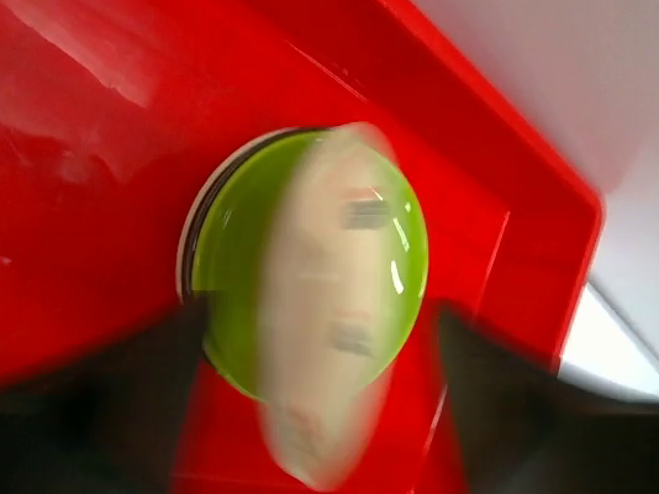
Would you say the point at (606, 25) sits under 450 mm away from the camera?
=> yes
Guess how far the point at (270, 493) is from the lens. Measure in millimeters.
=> Roughly 300 mm from the viewpoint.
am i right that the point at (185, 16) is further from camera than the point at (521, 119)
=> no
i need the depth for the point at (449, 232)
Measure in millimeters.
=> Maybe 376 mm.
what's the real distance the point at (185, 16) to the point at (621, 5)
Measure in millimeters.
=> roughly 208 mm
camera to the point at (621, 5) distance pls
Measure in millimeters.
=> Close to 214 mm.
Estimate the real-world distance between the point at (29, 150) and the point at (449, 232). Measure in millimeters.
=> Roughly 279 mm.
